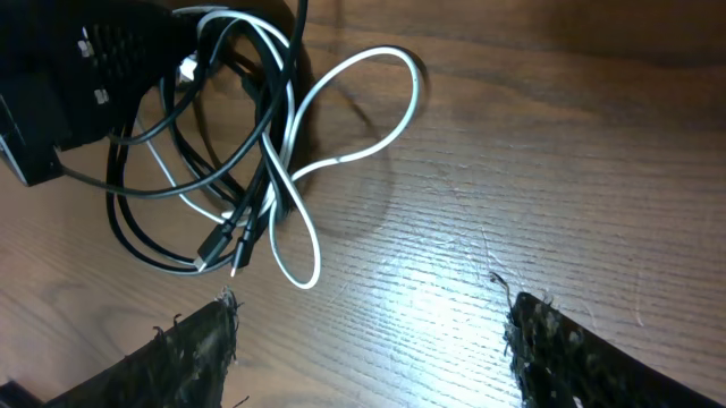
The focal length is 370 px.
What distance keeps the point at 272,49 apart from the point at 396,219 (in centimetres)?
10.9

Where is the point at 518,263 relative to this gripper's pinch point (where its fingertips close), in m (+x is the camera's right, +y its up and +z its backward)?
(0.073, 0.007, -0.074)

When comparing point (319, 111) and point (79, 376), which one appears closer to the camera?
point (319, 111)

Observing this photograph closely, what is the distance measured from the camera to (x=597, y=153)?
147 mm

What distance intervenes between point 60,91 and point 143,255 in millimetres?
180

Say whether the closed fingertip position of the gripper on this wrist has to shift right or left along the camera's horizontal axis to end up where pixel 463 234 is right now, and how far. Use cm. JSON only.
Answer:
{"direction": "right", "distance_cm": 5.0}

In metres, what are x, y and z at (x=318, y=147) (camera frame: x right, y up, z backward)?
(-0.023, 0.030, -0.205)

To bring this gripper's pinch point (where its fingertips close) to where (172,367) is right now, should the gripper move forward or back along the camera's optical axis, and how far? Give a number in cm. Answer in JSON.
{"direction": "back", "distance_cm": 2.5}

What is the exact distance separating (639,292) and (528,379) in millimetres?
98

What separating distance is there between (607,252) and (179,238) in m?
0.267

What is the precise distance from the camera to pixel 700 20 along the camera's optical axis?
126 mm

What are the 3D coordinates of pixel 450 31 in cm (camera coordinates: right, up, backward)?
(4.0, 7.6, -16.2)

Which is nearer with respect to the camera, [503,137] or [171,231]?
[503,137]

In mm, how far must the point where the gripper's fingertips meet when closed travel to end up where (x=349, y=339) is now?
134

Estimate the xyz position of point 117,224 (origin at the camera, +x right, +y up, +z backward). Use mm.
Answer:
(-197, -19, -297)

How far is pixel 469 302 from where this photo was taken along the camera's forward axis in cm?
18.2

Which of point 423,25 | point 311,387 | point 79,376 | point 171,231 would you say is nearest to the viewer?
point 423,25

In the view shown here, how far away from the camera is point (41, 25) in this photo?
12.9cm

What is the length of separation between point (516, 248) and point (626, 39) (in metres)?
0.092

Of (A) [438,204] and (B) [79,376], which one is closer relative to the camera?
(A) [438,204]

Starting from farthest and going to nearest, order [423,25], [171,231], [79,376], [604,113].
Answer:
[79,376]
[171,231]
[423,25]
[604,113]

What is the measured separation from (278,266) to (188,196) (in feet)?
0.284

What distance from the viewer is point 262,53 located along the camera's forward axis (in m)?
0.195

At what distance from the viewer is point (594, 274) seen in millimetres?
155

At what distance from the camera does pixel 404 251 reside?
0.193 metres

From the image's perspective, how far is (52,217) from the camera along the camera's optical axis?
0.355 m

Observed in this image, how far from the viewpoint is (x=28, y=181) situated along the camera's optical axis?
0.137 metres
